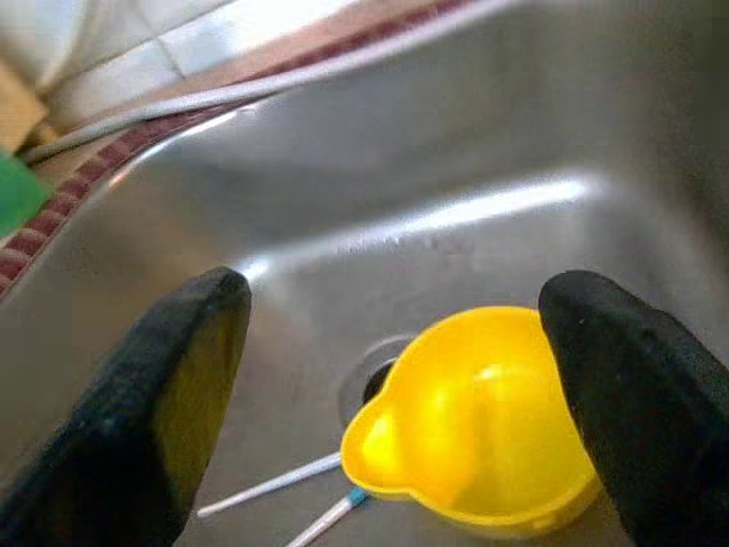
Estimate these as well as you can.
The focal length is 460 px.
From the camera's point of view, is the point at [454, 387] or the point at [38, 296] farther away?
The point at [38, 296]
Kindly provide the distance between the point at [38, 296] and the cup at pixel [479, 423].
Approx. 26.7 centimetres
Along the viewing direction, how far away is the cup at pixel [479, 423]?
Approx. 22.4 centimetres
depth from camera for the point at [445, 144]
Approx. 30.8 centimetres
What's the camera depth reading for the point at [99, 318]?
Approx. 30.9 centimetres
